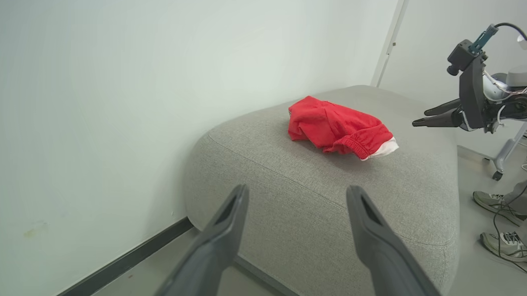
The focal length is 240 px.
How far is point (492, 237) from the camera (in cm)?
93.4
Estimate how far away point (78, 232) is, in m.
0.42
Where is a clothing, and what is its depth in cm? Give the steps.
Position in the image: (344, 131)
Opposite edges: (290, 116), (396, 148)
Span in the image = sqrt((396 - 290)^2 + (148 - 116)^2) = 111 px
Real span: about 20.2 cm
Distance = focal length * real span / span in the image = 240 * 20.2 / 111 = 43.7 cm
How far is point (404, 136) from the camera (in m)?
0.63
